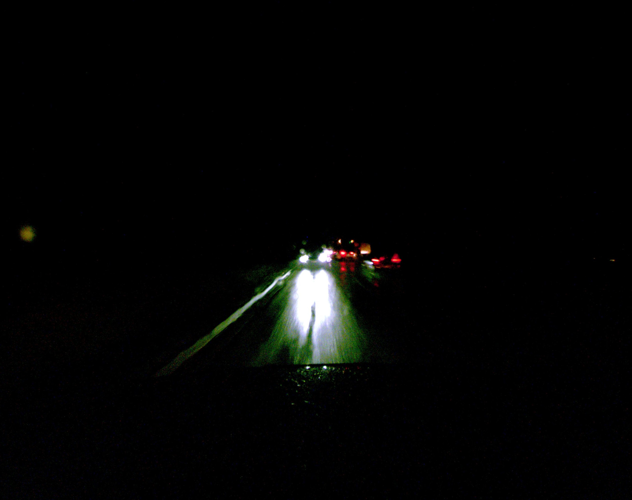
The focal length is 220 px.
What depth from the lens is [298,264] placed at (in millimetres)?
22353

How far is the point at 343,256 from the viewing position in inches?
1086

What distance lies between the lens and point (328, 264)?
24.2m

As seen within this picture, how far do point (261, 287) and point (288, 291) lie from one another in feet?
3.61

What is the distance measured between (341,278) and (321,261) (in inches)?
276

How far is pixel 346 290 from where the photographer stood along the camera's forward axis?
8893mm

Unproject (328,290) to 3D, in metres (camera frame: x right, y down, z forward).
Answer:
(0.44, 1.53, 8.92)

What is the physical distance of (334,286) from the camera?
9913 mm

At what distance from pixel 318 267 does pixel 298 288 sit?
10.3m

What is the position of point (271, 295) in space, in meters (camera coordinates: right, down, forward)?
(-1.74, 1.62, 8.46)

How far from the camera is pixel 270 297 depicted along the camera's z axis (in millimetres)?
7827

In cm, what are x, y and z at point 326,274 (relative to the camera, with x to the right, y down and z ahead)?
(61, 144, 1482)

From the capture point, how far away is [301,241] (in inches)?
2543

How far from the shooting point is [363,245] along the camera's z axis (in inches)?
1412

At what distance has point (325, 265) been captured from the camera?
2203 cm
